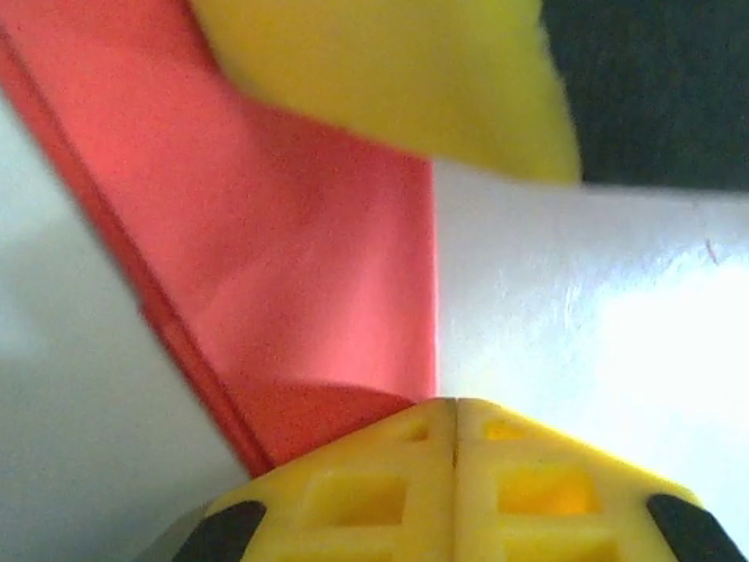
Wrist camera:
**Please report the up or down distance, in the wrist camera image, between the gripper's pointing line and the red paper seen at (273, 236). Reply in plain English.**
According to the wrist camera, the red paper sits relative to the claw's center line at 3.7 cm up.

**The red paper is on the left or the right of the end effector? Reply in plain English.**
To bring the tool in line with the red paper, nudge it left.

